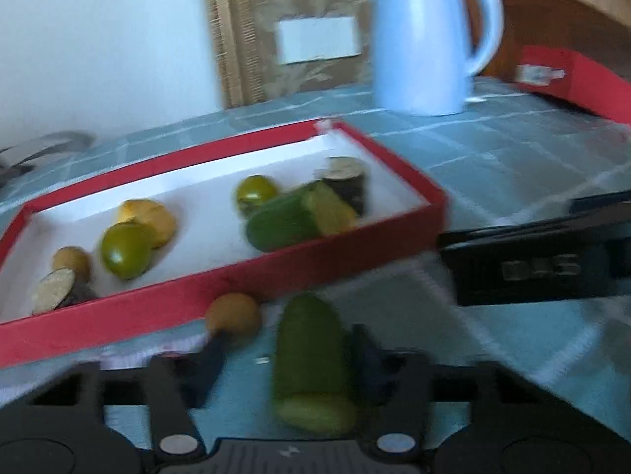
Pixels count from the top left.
Sweeping your gaze up the frame from its lower edge, which would you notice first, the light blue kettle or the small brown round fruit at (234, 317)?
=> the small brown round fruit
Pushed sideways the short way to the frame's border, which border does the light blue kettle hit, left or right?
=> right
To make the light blue kettle's bounding box enclose the small brown round fruit at (234, 317) as well, do you extend it on the left or right side?
=> left
In top-left-origin pixel coordinates, would checking whether the y of the light blue kettle exceeds the y of the small brown round fruit at (234, 317) return true?
=> no
Someone facing the camera is told to glance toward the red box at (583, 82). With 12 o'clock straight ahead, should they glance nearer 3 o'clock or 9 o'clock?
=> 9 o'clock
